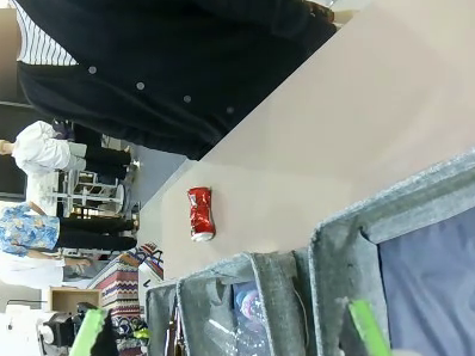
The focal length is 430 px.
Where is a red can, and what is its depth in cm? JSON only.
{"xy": [202, 226], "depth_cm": 96.7}
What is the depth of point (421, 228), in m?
0.46
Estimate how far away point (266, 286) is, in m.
0.59
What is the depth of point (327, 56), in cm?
65.4
